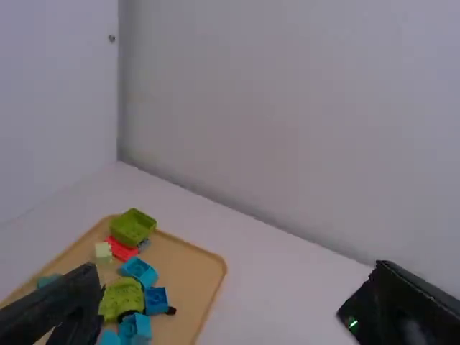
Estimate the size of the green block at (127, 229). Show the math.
Physical size: about 6.6 cm
Edges: (118, 240), (144, 213)
Size in pixels = sqrt((144 - 118)^2 + (240 - 213)^2) = 37 px
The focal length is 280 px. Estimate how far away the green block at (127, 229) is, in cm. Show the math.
Distance = focal length * physical size / size in pixels = 280 * 6.6 / 37 = 49.9 cm
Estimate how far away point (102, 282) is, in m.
0.44
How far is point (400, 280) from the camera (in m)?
0.08
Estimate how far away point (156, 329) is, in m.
0.41
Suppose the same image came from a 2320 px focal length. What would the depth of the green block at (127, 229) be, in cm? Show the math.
Distance = focal length * physical size / size in pixels = 2320 * 6.6 / 37 = 413.8 cm
